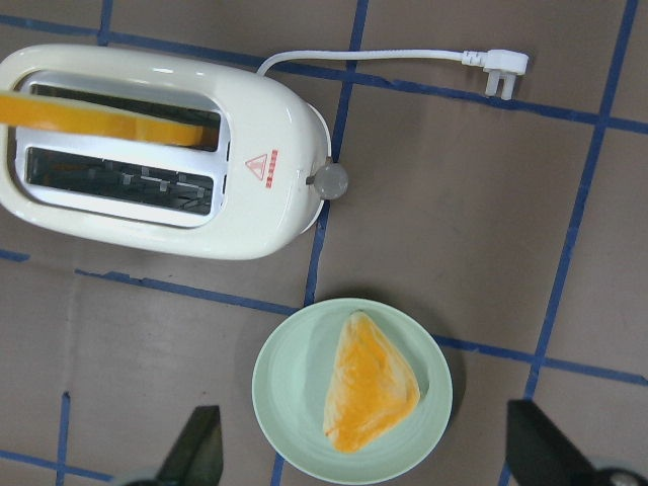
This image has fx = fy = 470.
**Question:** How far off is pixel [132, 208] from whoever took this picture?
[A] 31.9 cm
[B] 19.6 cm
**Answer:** A

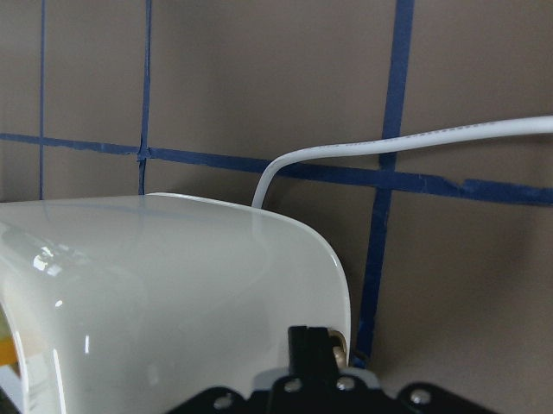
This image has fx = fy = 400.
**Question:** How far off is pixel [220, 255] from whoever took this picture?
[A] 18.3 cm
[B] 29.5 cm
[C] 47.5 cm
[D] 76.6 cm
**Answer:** A

